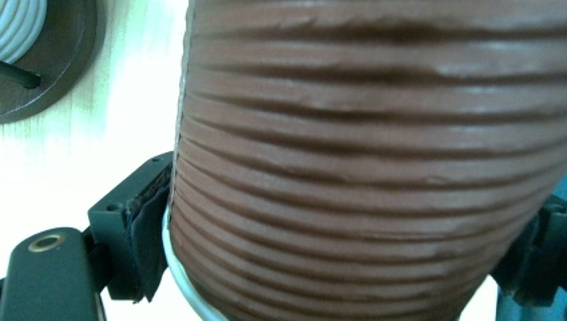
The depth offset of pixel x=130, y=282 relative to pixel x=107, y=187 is -79 millimeters.
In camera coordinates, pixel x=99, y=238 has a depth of 64 millimeters.
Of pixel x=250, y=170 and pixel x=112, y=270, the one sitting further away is pixel x=112, y=270.
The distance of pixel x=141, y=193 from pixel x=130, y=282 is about 21 millimeters.
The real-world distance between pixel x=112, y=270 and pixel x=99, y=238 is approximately 9 millimeters.
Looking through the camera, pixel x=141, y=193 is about 71 millimeters away.
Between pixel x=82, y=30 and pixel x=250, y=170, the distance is 145 millimeters.
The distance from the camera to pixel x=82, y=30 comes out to 138 millimeters.
